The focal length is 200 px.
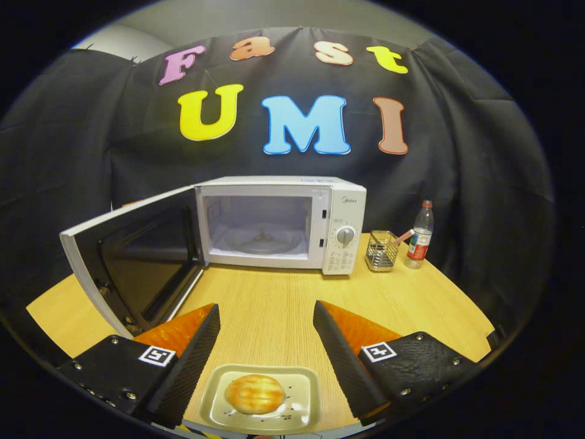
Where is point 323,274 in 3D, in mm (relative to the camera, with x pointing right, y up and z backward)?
(79, -155, -474)

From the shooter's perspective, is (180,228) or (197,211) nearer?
(180,228)

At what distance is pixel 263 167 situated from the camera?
764 millimetres

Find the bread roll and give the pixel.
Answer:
(255, 393)

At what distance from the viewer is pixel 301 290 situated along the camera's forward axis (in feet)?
1.344

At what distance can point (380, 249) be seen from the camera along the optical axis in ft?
1.607

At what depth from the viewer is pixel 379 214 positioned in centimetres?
76.7

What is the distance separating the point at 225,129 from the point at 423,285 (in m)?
0.925

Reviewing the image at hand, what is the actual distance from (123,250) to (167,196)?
0.137 metres

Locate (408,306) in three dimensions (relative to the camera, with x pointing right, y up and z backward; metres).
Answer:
(0.257, -0.204, -0.335)

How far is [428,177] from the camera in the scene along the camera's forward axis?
26.79 inches

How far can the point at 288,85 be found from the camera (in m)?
0.660

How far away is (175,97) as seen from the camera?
66.5cm

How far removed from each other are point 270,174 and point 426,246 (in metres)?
0.624

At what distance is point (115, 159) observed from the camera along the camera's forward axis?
688mm

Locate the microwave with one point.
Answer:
(281, 222)

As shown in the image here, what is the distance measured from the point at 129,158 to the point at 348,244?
3.462 ft

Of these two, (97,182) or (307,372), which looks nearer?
(307,372)

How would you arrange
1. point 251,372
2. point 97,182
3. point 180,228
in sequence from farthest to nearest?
point 97,182 → point 180,228 → point 251,372
